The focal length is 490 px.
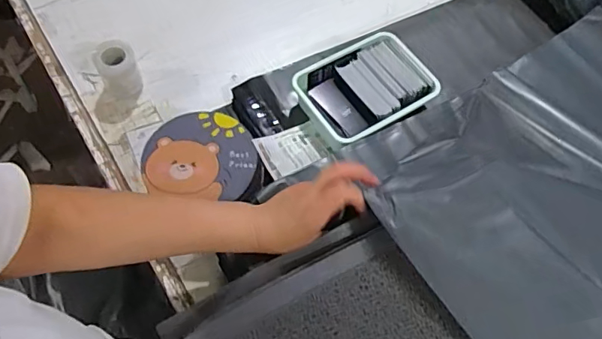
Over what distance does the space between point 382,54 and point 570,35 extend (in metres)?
0.26

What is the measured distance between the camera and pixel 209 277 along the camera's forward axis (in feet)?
1.89

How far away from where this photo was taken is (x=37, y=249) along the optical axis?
0.41m

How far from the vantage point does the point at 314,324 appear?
1.508ft

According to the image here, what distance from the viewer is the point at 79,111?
2.207ft

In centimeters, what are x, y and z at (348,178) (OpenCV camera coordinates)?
(4.7, 0.9, 47.7)

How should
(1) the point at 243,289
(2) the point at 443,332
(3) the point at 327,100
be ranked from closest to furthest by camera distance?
(2) the point at 443,332
(1) the point at 243,289
(3) the point at 327,100

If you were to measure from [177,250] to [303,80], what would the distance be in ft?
0.94

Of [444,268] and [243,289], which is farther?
[243,289]

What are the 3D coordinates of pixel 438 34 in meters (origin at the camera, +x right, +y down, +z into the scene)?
(0.215, -0.211, 0.761)

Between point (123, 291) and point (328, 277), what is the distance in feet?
2.35

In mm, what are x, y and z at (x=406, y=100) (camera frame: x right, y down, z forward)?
(137, -90, 637)

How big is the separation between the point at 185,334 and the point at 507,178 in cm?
36.5

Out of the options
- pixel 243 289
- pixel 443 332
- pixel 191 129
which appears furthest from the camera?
pixel 191 129

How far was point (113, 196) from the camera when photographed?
0.44 metres

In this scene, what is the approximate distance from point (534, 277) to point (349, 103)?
0.31 meters

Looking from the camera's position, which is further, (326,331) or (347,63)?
(347,63)

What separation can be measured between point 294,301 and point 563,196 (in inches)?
11.14

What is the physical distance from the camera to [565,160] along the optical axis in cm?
53.0

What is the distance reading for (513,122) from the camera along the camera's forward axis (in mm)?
581

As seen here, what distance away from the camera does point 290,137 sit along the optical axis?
0.63 meters

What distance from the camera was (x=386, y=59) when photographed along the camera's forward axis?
67.1 centimetres
